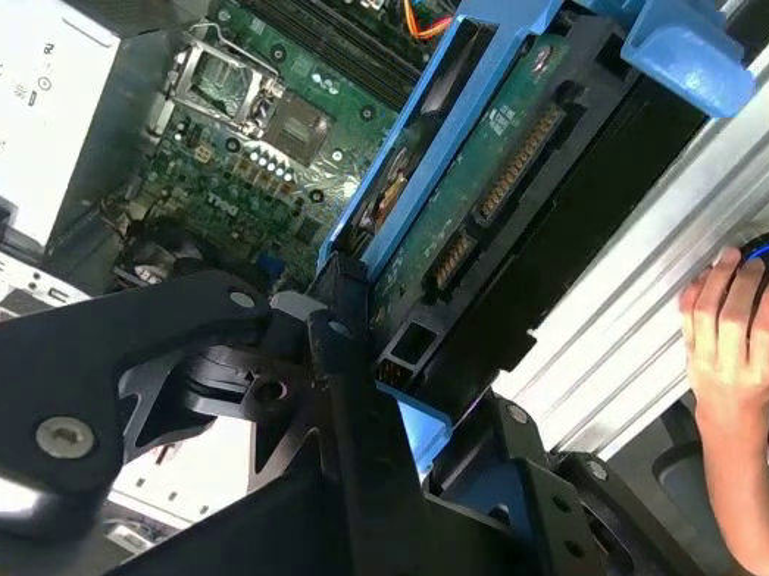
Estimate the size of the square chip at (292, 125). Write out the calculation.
Actual span ~ 4.2 cm
Opposite edges: (274, 114), (323, 144)
Apparent span = sqrt((323 - 274)**2 + (144 - 114)**2) = 57 px
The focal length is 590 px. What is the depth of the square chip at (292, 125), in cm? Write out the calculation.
Depth = focal length * actual span / apparent span = 590 * 4.2 / 57 = 43.5 cm
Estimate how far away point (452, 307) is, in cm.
11.7
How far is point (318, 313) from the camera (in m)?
0.122
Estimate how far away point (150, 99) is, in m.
0.402
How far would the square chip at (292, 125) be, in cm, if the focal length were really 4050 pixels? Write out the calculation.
Depth = focal length * actual span / apparent span = 4050 * 4.2 / 57 = 298.4 cm
